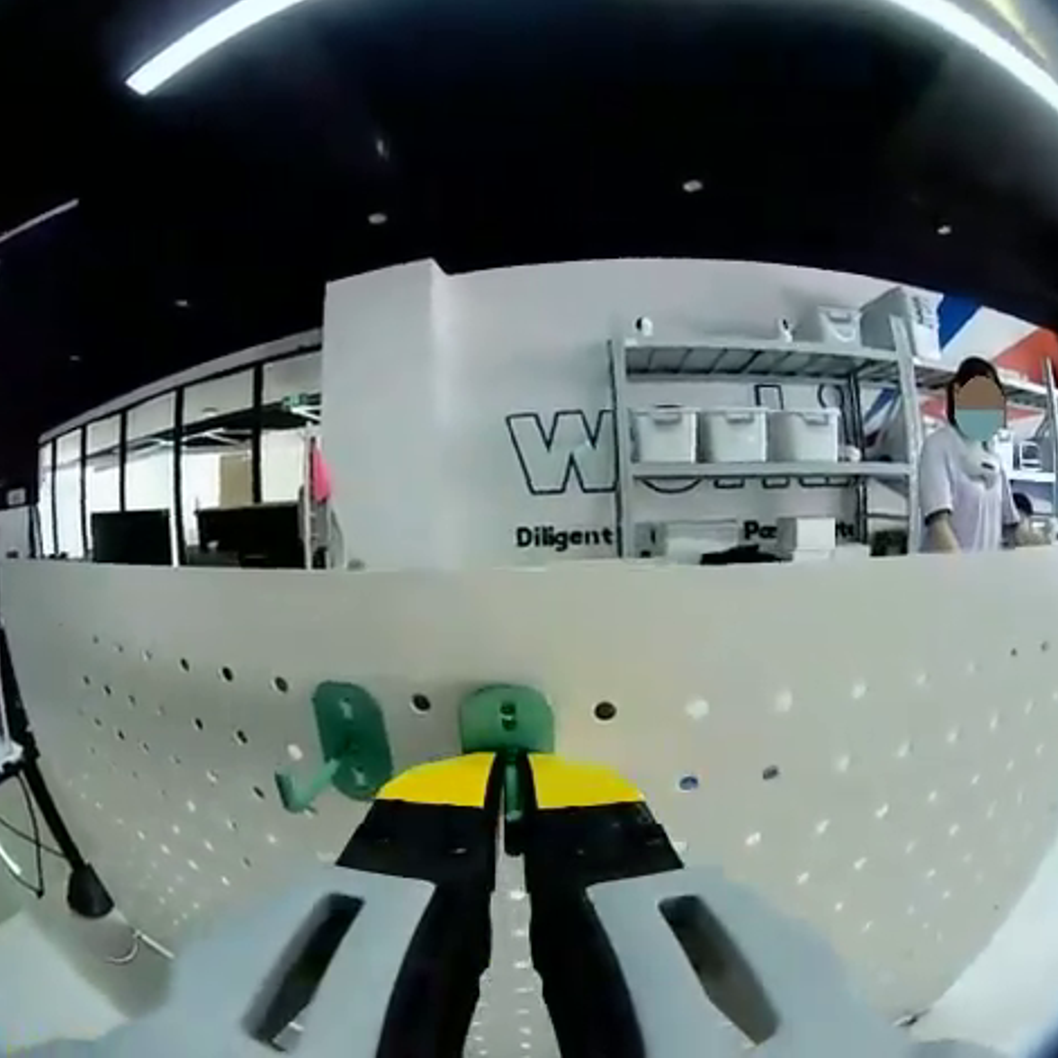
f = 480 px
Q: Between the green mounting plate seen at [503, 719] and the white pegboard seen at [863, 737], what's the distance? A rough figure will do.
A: About 11 cm.
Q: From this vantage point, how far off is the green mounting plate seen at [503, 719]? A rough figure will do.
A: About 12 cm.
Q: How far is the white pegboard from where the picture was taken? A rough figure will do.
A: About 10 cm.
